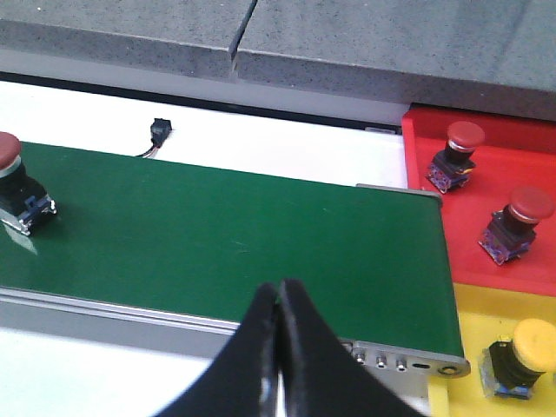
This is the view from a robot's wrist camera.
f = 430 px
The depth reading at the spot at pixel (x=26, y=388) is 32.9 cm.
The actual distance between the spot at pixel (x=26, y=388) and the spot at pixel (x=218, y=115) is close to 36.6 cm.
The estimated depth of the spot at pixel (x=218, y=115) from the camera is 56.6 cm.
